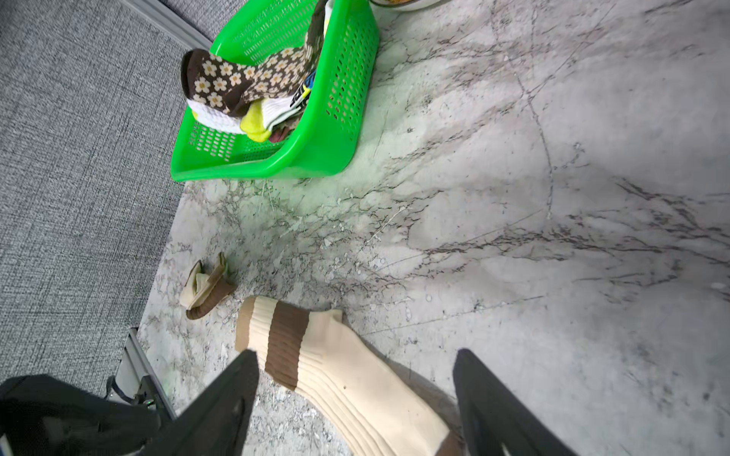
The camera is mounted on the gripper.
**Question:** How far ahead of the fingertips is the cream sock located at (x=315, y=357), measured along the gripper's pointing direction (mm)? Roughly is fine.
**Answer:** 110 mm

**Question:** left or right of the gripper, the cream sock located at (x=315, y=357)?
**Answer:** left

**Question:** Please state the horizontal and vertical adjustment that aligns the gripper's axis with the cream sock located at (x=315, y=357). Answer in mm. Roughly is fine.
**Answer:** left: 41 mm, down: 140 mm

